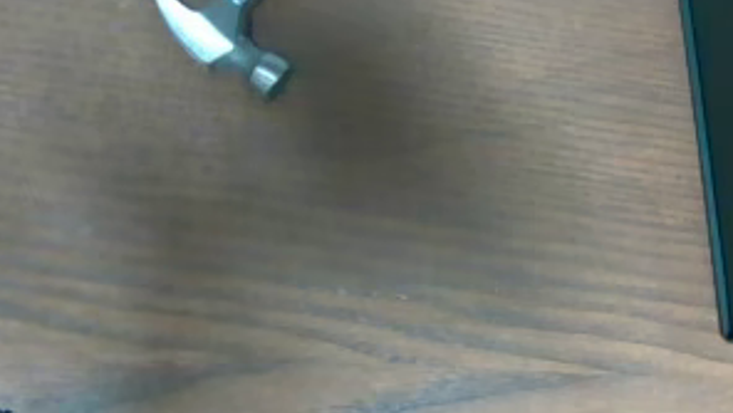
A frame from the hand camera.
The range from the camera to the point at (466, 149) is 28.8 cm.
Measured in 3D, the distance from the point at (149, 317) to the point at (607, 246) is 15.8 cm.
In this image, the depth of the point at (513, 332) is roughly 27.3 cm.
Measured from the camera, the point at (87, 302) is 25.7 cm away.
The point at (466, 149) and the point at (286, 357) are 9.6 cm apart.
